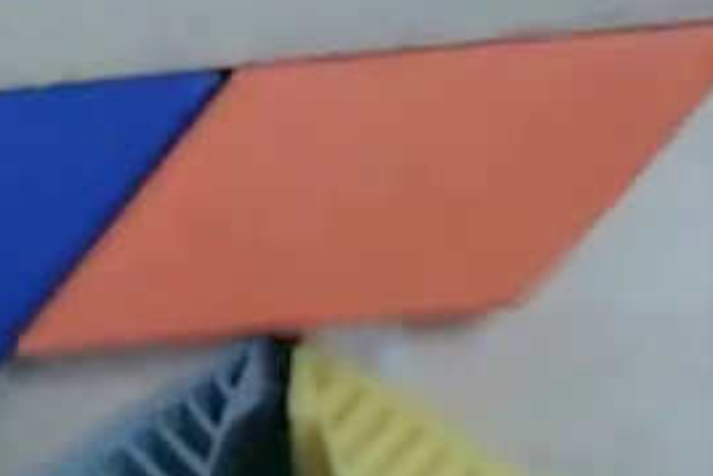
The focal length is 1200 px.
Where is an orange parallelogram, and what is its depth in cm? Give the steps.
Pixel: (403, 184)
Edges: (376, 53), (402, 318)
Apparent size = √((402 - 376)² + (318 - 53)²) = 266 px
True size ≈ 2.5 cm
Depth = focal length × true size / apparent size = 1200 × 2.5 / 266 = 11.3 cm
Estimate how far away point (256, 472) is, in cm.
11.3
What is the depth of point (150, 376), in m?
0.123
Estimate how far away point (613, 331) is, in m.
0.122
